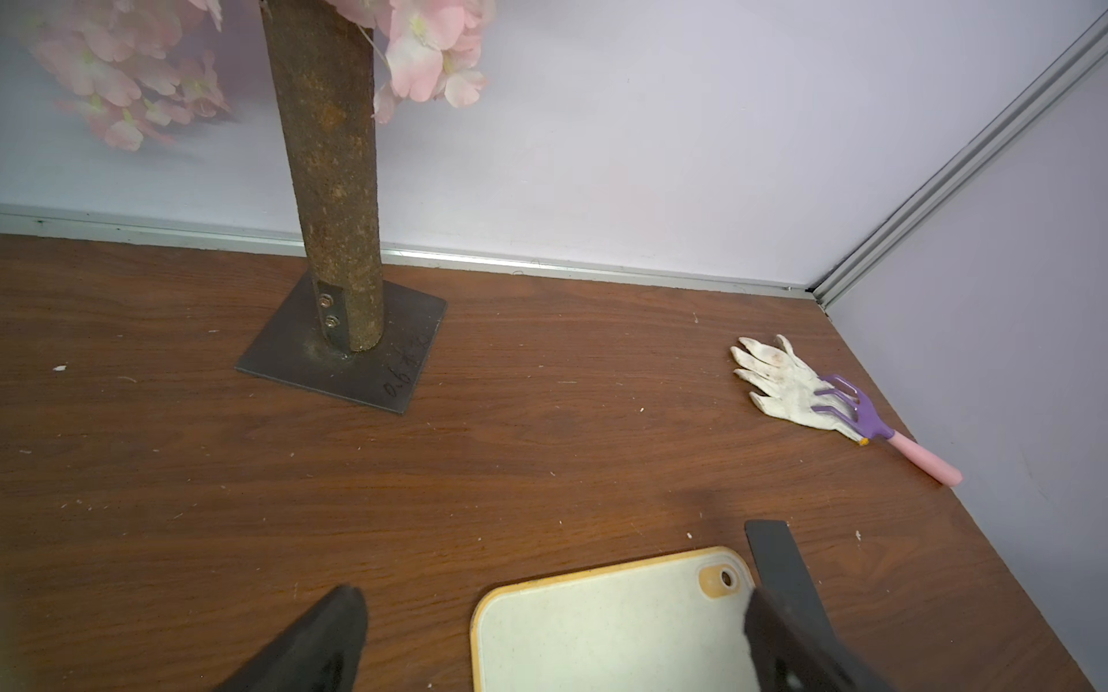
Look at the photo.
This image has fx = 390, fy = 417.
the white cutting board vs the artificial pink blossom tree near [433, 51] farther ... The white cutting board.
